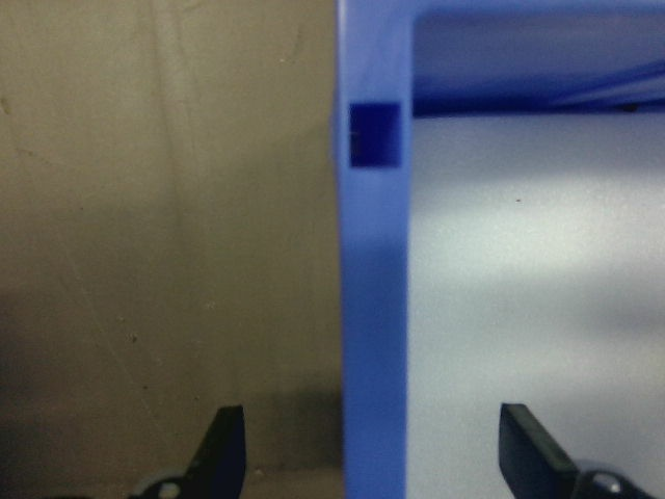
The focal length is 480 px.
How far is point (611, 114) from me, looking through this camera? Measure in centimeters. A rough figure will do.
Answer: ~20 cm
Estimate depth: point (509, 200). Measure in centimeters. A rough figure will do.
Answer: ~20 cm
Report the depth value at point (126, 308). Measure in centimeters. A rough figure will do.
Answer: ~22 cm
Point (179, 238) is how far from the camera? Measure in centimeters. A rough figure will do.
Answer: ~21 cm
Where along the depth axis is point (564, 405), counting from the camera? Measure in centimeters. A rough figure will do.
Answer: ~22 cm
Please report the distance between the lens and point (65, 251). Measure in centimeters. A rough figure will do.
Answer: ~21 cm
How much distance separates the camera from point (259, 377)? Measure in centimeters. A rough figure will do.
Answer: ~23 cm
